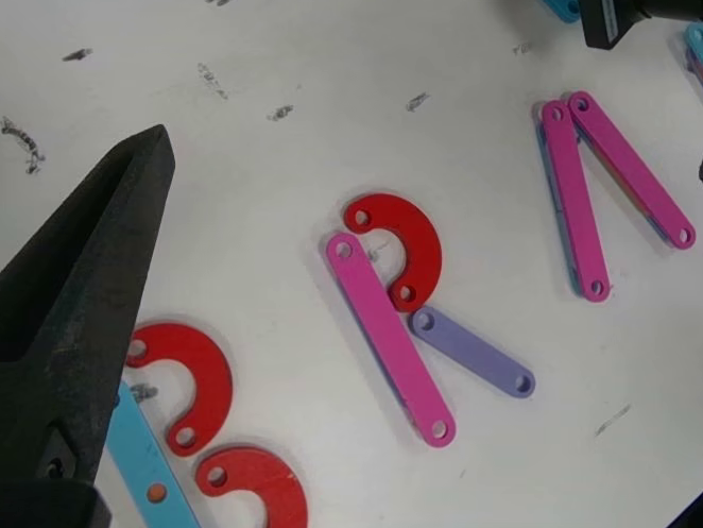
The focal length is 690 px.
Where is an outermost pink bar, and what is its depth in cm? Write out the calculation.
Pixel: (558, 125)
Endpoints: (551, 101), (598, 300)
Size in pixels = √((598 - 551)² + (300 - 101)²) = 204 px
Physical size ≈ 13.1 cm
Depth = focal length × physical size / size in pixels = 690 × 13.1 / 204 = 44.3 cm
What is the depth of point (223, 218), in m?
0.376
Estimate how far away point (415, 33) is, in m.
0.438
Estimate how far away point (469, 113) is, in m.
0.438
